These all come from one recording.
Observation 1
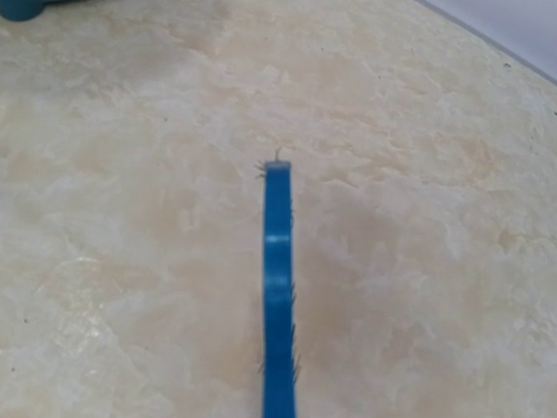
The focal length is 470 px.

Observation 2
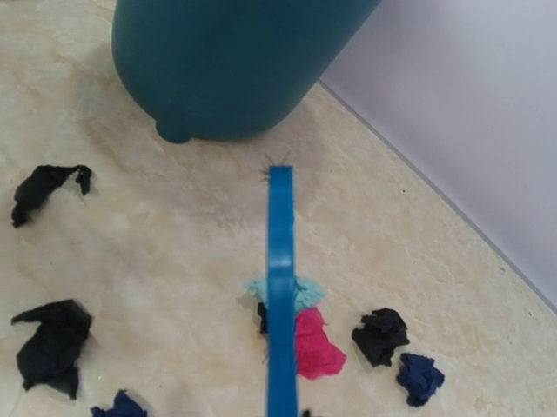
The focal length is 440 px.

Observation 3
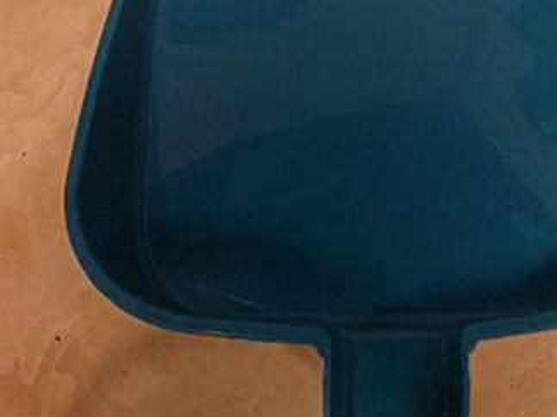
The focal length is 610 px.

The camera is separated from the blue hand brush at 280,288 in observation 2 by 12.1 cm.
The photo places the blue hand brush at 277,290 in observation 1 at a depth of 12.1 cm.
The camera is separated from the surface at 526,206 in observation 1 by 36.2 cm.
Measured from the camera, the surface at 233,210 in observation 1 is 28.8 cm away.
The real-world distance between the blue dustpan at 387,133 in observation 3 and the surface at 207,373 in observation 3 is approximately 9.6 cm.
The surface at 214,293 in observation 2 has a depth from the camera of 34.5 cm.
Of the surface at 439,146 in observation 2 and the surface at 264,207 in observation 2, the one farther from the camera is the surface at 439,146 in observation 2.
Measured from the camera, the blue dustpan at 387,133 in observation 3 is 12.2 cm away.
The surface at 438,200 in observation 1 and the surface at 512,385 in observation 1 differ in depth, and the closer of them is the surface at 512,385 in observation 1.
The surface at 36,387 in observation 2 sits 24.6 cm from the camera.
